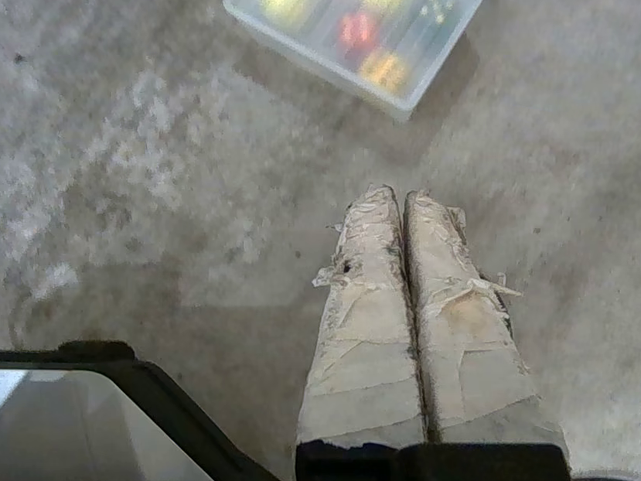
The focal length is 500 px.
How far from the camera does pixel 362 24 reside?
601mm

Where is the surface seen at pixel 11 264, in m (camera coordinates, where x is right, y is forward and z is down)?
(-0.398, 0.670, 0.031)

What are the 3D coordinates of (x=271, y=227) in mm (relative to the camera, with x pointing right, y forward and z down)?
(-60, 633, -16)

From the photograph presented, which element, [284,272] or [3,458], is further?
[284,272]

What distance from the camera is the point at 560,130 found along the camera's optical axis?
602mm

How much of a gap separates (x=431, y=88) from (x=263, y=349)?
0.392 meters

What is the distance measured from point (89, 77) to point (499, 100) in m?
0.547

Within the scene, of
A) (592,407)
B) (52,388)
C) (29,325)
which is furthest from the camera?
(29,325)

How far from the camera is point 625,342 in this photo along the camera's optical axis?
56.1cm

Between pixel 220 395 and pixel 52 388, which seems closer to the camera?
pixel 52 388

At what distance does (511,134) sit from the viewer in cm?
60.9

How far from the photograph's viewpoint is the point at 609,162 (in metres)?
0.589

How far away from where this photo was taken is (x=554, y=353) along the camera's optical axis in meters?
0.570

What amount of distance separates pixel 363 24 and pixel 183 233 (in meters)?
0.343

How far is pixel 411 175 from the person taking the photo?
61.9 centimetres

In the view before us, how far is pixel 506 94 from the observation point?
617 millimetres

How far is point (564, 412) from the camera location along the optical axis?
563 mm

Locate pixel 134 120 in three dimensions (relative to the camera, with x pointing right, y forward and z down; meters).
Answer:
(-0.245, 0.675, -0.160)

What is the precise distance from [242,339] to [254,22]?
381mm

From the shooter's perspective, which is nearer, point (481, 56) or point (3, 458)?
point (3, 458)

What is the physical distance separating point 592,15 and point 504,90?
0.156 meters

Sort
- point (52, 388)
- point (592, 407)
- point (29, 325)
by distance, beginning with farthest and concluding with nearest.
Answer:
point (29, 325)
point (592, 407)
point (52, 388)

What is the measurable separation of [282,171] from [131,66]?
0.258m
